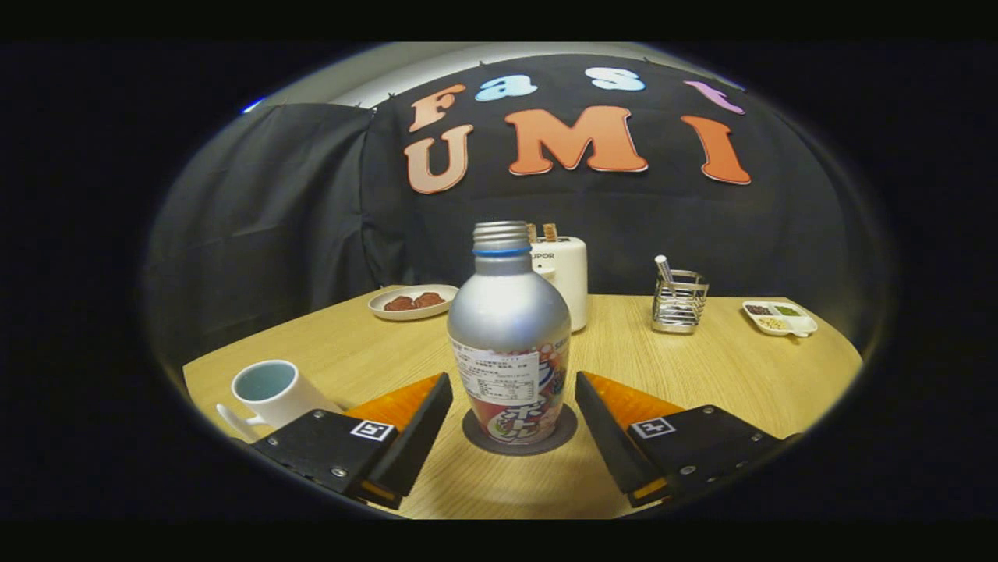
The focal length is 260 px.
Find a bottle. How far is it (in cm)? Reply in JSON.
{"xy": [509, 328], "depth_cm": 12.9}
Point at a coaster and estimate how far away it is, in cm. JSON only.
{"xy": [477, 434], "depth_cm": 19.4}
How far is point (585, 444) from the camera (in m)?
0.18
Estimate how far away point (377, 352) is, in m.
0.37
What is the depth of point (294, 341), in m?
0.39
